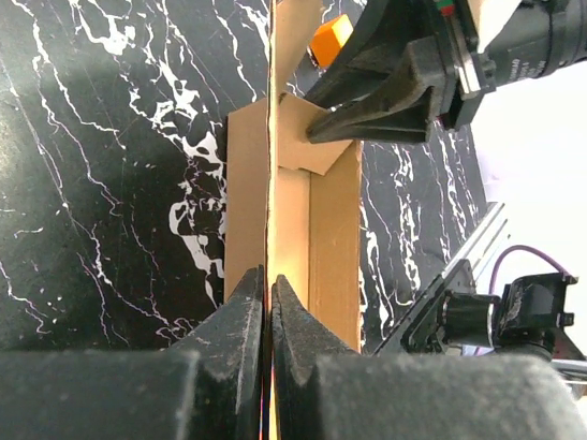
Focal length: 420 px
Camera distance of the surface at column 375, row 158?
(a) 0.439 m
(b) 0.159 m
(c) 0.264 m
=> a
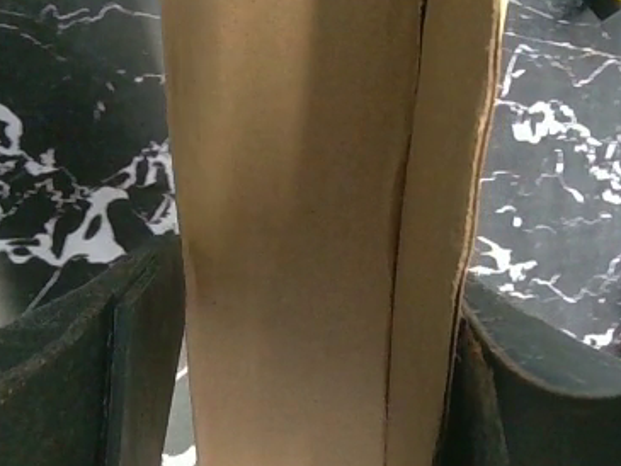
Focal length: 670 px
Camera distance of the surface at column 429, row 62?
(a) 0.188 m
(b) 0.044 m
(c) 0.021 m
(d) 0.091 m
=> d
